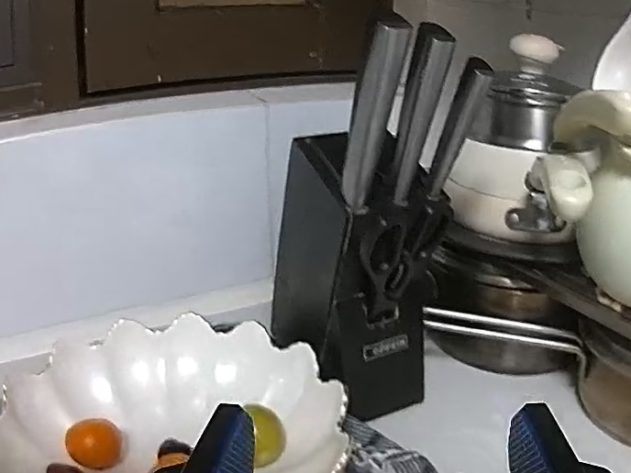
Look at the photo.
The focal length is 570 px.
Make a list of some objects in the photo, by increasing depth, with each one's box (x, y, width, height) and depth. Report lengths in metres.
1. orange fruit: [64, 418, 60, 52], 0.376 m
2. green fruit: [244, 404, 42, 64], 0.401 m
3. black scissors: [360, 203, 89, 119], 0.405 m
4. black knife block: [271, 133, 159, 288], 0.440 m
5. stainless steel pot: [470, 63, 111, 91], 0.480 m
6. stainless steel pot: [429, 248, 148, 127], 0.531 m

